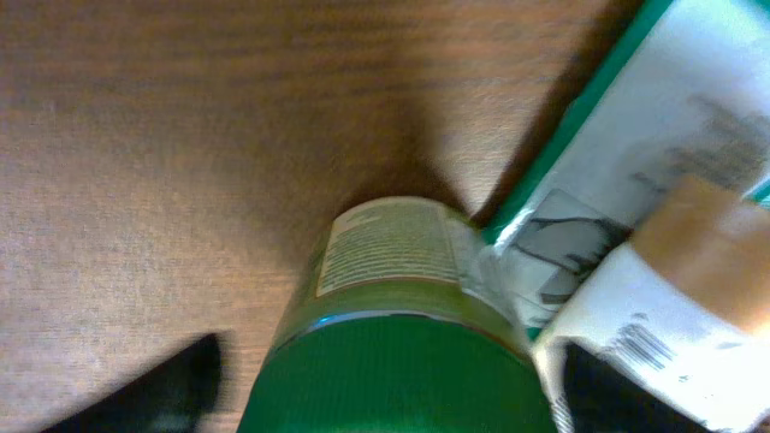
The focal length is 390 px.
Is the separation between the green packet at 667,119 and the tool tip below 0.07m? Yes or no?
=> no
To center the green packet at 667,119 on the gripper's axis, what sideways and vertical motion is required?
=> right by 0.082m; up by 0.050m
